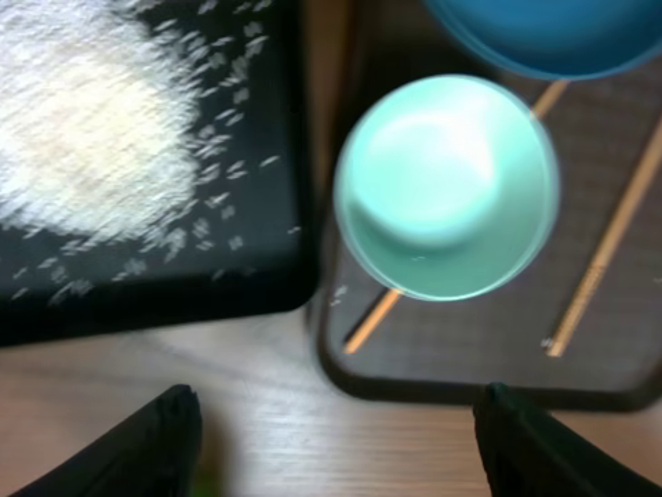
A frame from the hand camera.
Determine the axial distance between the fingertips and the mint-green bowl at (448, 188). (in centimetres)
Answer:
20.4 cm
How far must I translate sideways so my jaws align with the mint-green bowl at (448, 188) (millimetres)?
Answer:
right 74 mm
